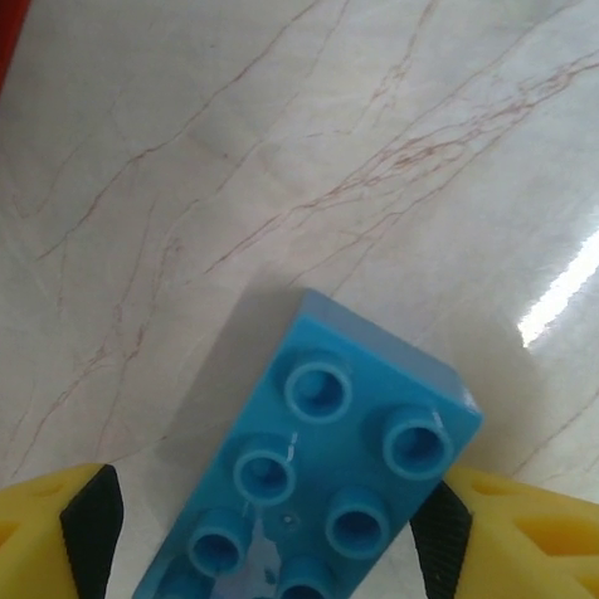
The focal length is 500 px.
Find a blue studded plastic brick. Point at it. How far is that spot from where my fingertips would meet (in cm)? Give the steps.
Where the fingertips would meet: at (264, 490), depth ≈ 9.3 cm
Blue studded plastic brick: at (352, 424), depth ≈ 7.1 cm
Forward = object depth − fingertip depth = 7.1 − 9.3 = -2.2 cm
Right of the fingertips ≈ 1.3 cm
Down from the fingertips ≈ -1.8 cm
Straight-line distance = √(forward² + right² + down²) = √((-2.2)² + 1.3² + (-1.8)²) = 3.1 cm
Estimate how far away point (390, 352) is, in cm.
7.4
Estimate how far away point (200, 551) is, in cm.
7.7
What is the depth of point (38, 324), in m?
0.100
